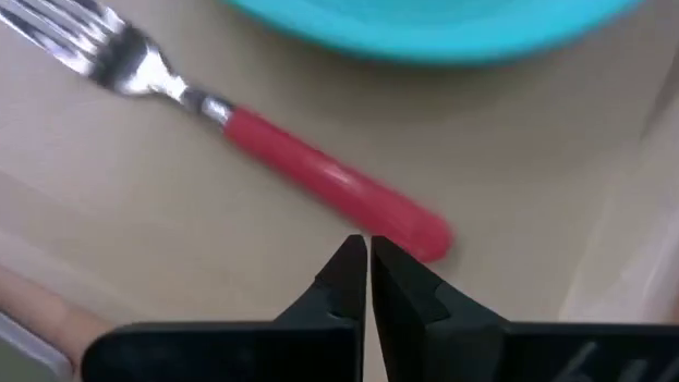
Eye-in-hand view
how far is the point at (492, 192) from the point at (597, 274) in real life 5.9 cm
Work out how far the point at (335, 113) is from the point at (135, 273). 10.0 cm
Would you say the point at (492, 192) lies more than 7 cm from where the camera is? Yep
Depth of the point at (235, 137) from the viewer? 14.1 cm
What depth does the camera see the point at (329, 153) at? 14.4 cm
